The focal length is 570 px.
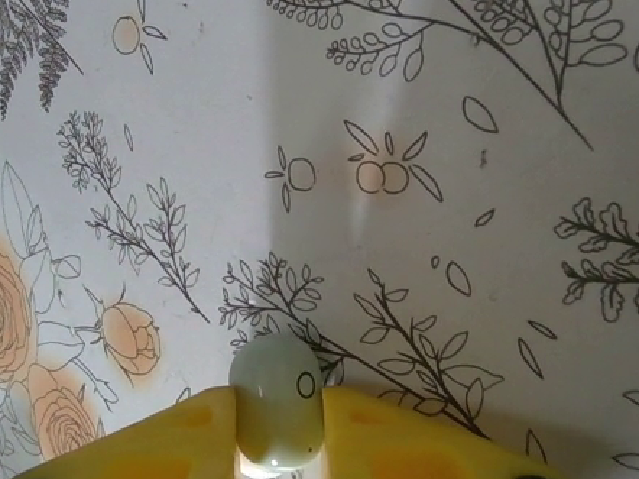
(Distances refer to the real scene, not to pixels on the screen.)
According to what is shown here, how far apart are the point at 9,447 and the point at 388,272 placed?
0.422ft

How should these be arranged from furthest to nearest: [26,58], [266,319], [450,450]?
[26,58] → [266,319] → [450,450]

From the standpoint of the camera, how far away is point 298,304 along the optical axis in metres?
0.100

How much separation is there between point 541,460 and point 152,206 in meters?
0.082

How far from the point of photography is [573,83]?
74mm

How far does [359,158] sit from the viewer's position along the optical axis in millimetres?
91

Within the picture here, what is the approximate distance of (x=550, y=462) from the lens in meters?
0.082

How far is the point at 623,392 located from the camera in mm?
76

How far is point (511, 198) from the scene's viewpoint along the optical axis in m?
0.080

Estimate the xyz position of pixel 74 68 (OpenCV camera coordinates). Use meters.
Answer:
(-0.056, -0.039, 0.123)

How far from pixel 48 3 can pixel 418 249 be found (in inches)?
4.15

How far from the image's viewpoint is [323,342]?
0.098 metres

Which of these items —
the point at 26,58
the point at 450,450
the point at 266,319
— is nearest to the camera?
the point at 450,450

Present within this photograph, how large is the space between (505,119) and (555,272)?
22mm

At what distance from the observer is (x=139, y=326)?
121 millimetres

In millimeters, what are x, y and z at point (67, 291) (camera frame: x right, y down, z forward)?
(-61, 13, 133)

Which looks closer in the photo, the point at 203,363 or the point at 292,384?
the point at 292,384

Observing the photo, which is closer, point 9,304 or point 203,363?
point 203,363

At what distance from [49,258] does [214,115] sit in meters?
0.063

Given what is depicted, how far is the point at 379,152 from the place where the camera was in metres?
0.089

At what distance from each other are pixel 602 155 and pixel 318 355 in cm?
5.3

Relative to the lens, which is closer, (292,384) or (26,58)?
(292,384)

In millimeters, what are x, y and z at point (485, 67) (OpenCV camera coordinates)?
(23, -24, 79)
